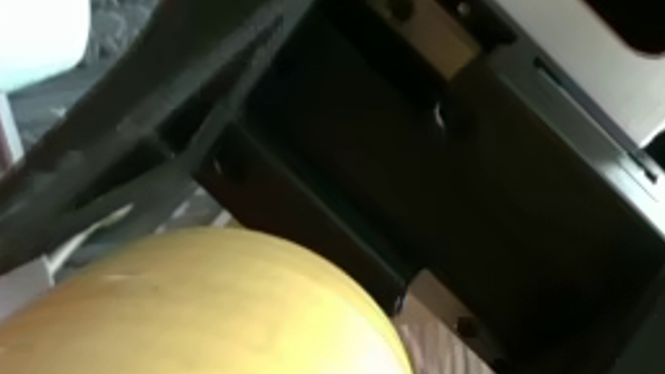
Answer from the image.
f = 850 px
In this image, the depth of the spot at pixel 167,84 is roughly 0.122 m.
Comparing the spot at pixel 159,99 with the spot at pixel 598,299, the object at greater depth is the spot at pixel 598,299.
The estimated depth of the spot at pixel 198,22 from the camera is 0.126 m.
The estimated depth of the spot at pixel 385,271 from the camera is 0.171 m.
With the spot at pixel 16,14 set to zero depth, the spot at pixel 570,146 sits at -0.207 m.
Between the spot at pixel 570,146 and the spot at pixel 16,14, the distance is 0.269 m.
